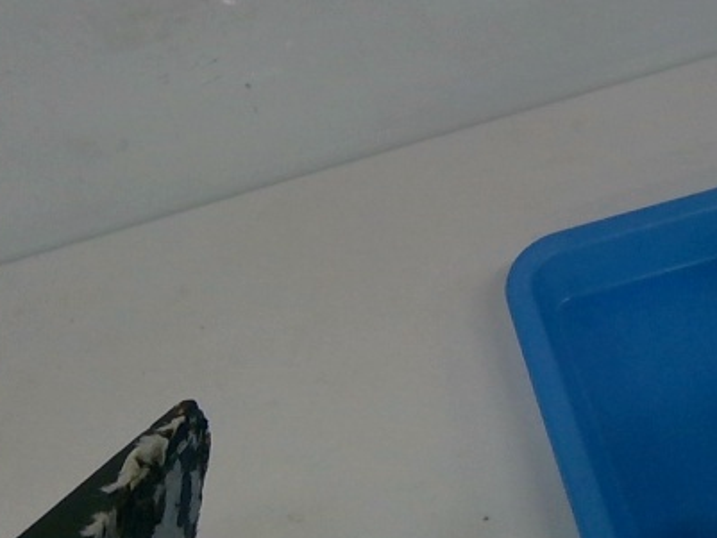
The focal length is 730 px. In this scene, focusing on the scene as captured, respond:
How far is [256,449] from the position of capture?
38.0cm

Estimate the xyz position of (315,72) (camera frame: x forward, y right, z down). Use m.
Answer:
(0.496, -0.028, -0.134)

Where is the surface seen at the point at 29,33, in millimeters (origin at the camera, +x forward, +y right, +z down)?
(478, -204, -149)

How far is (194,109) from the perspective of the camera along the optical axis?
50.8cm

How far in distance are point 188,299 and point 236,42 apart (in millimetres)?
171

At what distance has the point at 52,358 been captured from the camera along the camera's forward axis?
466 millimetres

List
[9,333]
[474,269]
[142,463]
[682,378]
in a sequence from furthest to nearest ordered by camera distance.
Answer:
[9,333] → [474,269] → [682,378] → [142,463]

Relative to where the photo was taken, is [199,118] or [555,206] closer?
[555,206]

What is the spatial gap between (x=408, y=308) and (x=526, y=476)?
122 mm

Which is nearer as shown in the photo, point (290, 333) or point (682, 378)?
point (682, 378)

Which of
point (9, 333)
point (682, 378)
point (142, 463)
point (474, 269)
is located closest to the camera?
point (142, 463)

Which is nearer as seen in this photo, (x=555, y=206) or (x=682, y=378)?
(x=682, y=378)

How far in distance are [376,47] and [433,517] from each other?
12.16 inches

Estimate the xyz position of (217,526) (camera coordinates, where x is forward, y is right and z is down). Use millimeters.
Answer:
(359, -67, 124)

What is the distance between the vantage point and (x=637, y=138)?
452 millimetres

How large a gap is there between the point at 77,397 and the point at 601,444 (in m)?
0.296

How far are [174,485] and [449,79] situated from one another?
1.474 feet

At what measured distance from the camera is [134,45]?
484mm

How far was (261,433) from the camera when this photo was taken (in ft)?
1.266

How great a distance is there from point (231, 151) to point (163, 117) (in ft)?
0.162

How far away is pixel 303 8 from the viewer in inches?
18.65

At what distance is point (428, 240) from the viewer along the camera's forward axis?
1.454ft

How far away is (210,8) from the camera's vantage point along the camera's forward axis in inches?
18.62
